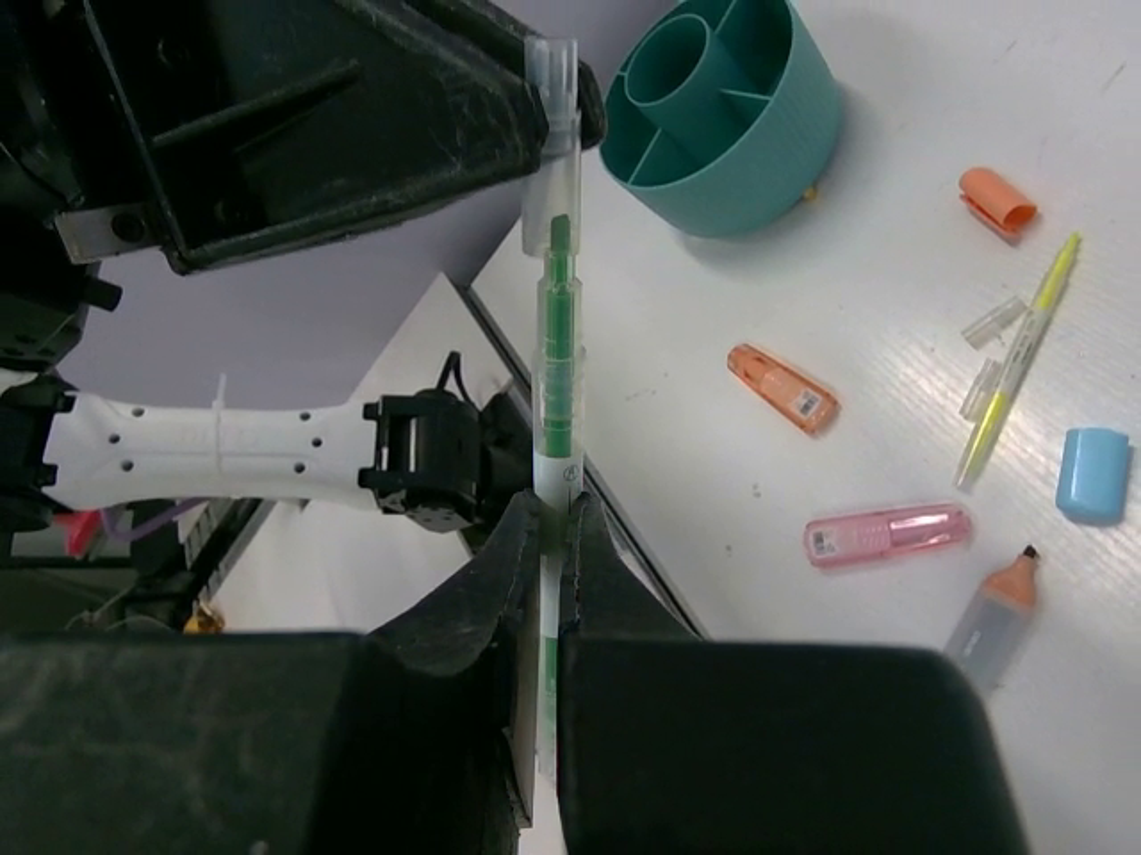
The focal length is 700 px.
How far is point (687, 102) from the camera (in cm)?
42.2
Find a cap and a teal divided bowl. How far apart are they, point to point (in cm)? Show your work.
Cap: pixel (1095, 458), depth ~ 31.6 cm
Teal divided bowl: pixel (722, 102), depth ~ 42.8 cm
Offset in the image plane ~ 26.0 cm
Depth offset = 42.8 - 31.6 = 11.2 cm
Straight-line distance = sqrt(offset in the image plane**2 + depth offset**2) = sqrt(26.0**2 + 11.2**2) = 28.3 cm
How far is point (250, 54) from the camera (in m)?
0.129
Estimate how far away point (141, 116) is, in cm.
13.1
